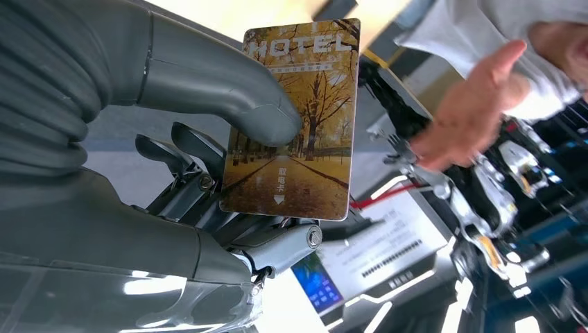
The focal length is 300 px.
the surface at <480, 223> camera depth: 1.60 m.
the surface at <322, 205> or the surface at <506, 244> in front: The surface at <322, 205>.
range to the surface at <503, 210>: 1.65 m.
